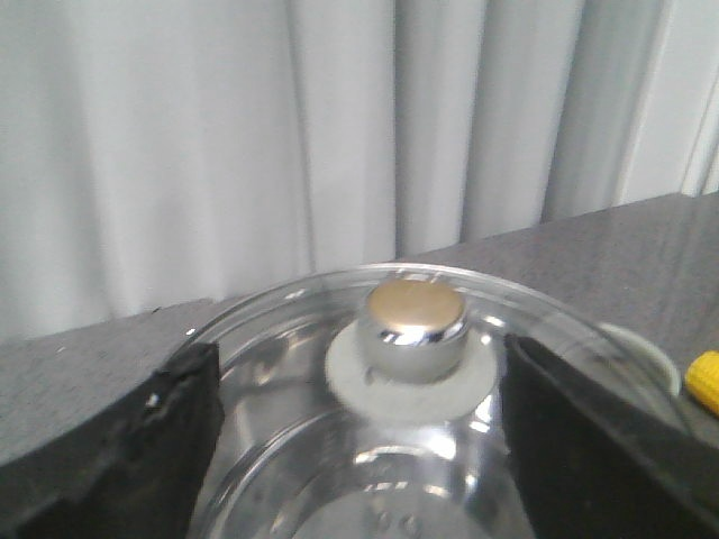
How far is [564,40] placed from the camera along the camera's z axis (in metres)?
0.612

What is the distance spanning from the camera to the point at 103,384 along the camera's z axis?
452mm

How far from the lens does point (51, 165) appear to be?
19.12 inches

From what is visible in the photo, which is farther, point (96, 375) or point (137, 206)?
point (137, 206)

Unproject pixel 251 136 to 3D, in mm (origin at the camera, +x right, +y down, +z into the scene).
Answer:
(-100, -101, 508)

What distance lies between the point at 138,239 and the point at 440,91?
342 millimetres

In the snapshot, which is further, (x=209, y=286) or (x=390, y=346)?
(x=209, y=286)

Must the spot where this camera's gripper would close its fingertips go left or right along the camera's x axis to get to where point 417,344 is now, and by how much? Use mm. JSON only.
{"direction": "right", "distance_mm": 21}

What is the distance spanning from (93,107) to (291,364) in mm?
306

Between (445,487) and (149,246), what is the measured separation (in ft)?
1.180

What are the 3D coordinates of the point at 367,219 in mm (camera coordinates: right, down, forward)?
(8, -30, 602)

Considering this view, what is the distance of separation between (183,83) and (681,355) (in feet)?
1.651

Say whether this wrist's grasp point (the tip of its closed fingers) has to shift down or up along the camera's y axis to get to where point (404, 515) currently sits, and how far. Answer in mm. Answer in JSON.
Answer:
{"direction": "down", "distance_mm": 117}

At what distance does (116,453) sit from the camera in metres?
0.070

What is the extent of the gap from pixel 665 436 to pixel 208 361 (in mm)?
75

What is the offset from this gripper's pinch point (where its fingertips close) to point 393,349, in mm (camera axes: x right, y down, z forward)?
(12, 4, 82)

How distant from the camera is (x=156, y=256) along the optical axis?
0.543m

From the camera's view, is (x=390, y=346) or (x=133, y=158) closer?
(x=390, y=346)

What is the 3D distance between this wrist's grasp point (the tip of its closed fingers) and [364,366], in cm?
9.9

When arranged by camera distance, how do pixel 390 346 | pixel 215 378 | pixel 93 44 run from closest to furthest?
pixel 215 378 → pixel 390 346 → pixel 93 44

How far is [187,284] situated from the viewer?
0.565 meters

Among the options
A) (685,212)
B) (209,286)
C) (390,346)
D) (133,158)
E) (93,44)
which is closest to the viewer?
(390,346)

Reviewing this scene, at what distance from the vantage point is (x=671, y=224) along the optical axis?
2.465 feet

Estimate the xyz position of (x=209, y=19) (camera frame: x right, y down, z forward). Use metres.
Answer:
(-0.123, -0.185, 0.455)

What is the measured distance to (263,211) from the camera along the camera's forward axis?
0.546 m

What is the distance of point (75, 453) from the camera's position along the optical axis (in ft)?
0.228

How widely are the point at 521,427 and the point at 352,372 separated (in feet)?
0.379
